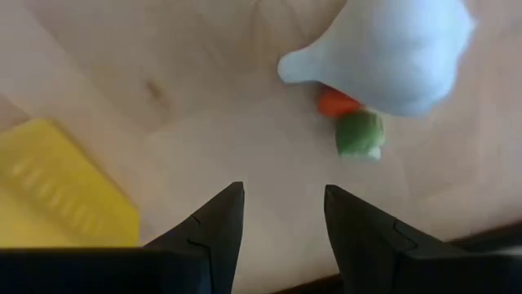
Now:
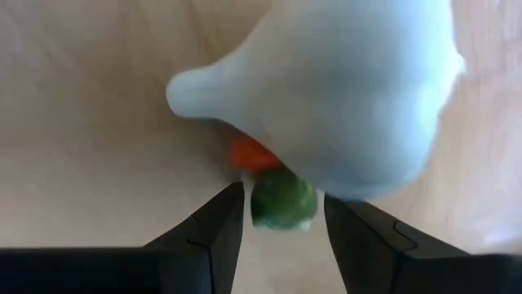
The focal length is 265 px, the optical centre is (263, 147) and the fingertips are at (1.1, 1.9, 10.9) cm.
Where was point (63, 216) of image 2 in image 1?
[208, 160]
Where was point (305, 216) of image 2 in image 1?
[375, 145]
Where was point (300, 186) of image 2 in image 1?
[371, 122]
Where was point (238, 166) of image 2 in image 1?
[325, 113]
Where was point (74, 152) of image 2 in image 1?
[218, 115]
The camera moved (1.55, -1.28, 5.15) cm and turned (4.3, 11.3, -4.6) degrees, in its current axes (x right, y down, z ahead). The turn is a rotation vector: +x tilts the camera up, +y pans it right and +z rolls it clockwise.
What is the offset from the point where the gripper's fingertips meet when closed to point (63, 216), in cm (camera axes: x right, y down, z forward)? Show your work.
Same point in image 1: (208, 160)
Lens distortion: small
With the camera's turn undone = (208, 160) rotated by (-4.3, -11.3, 4.6) degrees = (148, 175)
Shift in x = 148 - 63 = 85 px
Pixels from centre = 148 - 263 = -115 px
Depth = (focal length × move right - pixels from centre × move ahead) / shift = (265 × 1.55 - (-115) × 5.15) / 85 = (410.75 - (-592.25)) / 85 = 1003 / 85 = 11.8 cm
Right of the camera = (x - centre x) × depth / focal length = (63 - 263) × 11.8 / 265 = -8.9 cm
Down from the camera = (y - centre y) × depth / focal length = (216 - 147) × 11.8 / 265 = 3.1 cm
Offset = (right, down, depth) - fingertips = (-8.9, 3.1, 11.8) - (1.1, 1.9, 10.9) = (-10.0, 1.2, 0.9) cm
Would the fingertips close on that exact spot? no
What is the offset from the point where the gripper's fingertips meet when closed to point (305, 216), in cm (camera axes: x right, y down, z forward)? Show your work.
Same point in image 1: (375, 145)
Lens distortion: small
With the camera's turn undone = (375, 145) rotated by (-4.3, -11.3, 4.6) degrees = (317, 171)
Shift in y = 171 - 216 = -45 px
Pixels from centre = 171 - 147 = 24 px
Depth = (focal length × move down - pixels from centre × move ahead) / shift = (265 × (-1.28) - 24 × 5.15) / (-45) = (-339.2 - 123.6) / (-45) = -462.8 / (-45) = 10.3 cm
Right of the camera = (x - centre x) × depth / focal length = (305 - 263) × 10.3 / 265 = 1.6 cm
Down from the camera = (y - centre y) × depth / focal length = (216 - 147) × 10.3 / 265 = 2.7 cm
Offset = (right, down, depth) - fingertips = (1.6, 2.7, 10.3) - (1.1, 1.9, 10.9) = (0.5, 0.8, -0.6) cm
Would the fingertips close on that exact spot? yes
